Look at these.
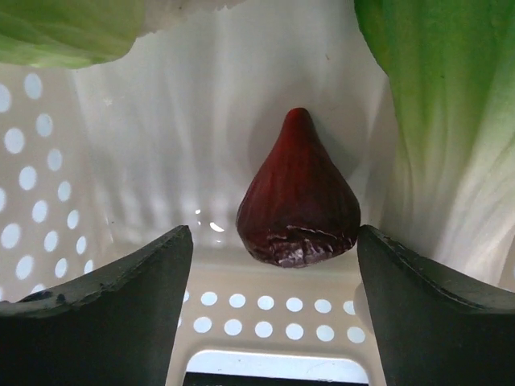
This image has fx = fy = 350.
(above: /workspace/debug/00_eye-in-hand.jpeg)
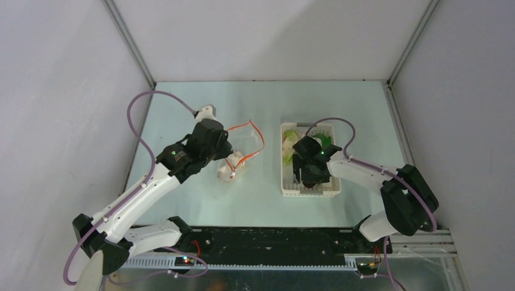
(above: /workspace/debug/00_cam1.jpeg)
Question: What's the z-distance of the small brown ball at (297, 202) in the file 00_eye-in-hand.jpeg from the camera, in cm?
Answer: 12.5 cm

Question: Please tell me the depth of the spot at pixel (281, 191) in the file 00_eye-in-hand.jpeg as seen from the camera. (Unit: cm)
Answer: 12.8 cm

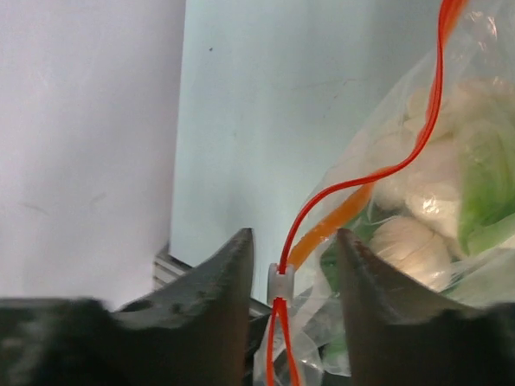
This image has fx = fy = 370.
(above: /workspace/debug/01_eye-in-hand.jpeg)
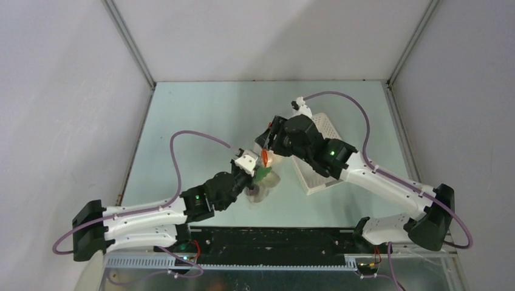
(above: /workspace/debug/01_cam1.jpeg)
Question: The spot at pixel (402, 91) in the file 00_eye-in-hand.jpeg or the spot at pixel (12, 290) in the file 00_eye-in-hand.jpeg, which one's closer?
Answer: the spot at pixel (402, 91) in the file 00_eye-in-hand.jpeg

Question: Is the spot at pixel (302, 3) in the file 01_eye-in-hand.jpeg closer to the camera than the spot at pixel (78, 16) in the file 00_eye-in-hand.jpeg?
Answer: no

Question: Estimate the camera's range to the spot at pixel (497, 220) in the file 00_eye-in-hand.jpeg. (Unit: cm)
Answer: 10.6 cm

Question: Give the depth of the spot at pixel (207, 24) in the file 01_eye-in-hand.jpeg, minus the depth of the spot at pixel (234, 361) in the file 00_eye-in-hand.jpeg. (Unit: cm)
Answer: 48.0 cm

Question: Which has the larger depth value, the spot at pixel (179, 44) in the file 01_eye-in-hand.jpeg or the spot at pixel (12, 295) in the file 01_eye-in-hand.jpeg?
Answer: the spot at pixel (179, 44) in the file 01_eye-in-hand.jpeg

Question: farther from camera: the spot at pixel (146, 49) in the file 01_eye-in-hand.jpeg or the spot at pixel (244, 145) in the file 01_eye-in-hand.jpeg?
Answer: the spot at pixel (146, 49) in the file 01_eye-in-hand.jpeg

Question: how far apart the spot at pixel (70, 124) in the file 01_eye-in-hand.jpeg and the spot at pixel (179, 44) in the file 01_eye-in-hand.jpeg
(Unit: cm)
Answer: 25.1 cm

